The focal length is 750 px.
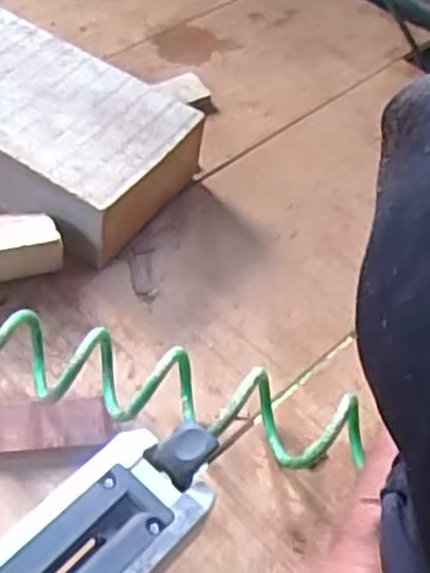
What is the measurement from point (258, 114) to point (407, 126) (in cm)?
60.2

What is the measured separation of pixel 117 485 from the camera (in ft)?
1.36

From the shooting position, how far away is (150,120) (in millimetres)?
618

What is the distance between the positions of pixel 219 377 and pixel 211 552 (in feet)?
0.43

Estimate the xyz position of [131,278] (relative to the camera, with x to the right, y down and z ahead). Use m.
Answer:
(-0.068, -0.007, 0.601)

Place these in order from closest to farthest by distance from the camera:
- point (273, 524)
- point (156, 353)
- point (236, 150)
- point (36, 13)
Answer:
point (273, 524)
point (156, 353)
point (236, 150)
point (36, 13)

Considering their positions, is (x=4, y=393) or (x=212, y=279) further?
(x=212, y=279)

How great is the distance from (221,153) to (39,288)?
23.4 cm

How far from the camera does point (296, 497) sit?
0.51 m

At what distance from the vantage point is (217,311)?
1.978ft

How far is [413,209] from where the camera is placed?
0.16 m

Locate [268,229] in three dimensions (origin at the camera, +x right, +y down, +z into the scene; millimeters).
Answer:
(46, -50, 669)

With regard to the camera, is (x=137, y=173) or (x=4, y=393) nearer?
(x=4, y=393)

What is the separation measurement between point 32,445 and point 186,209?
10.05 inches

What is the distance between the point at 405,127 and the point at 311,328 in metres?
0.44

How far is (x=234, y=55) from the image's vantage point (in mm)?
820

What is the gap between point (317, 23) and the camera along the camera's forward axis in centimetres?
88.7

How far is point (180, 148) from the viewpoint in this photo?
60.7 cm

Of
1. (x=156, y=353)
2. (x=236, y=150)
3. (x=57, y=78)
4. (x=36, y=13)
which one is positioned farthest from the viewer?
(x=36, y=13)

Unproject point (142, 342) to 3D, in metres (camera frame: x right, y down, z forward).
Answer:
(-0.056, 0.043, 0.569)

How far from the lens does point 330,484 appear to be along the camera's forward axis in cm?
52.3

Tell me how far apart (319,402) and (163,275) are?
0.16 m

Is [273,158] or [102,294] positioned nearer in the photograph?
[102,294]
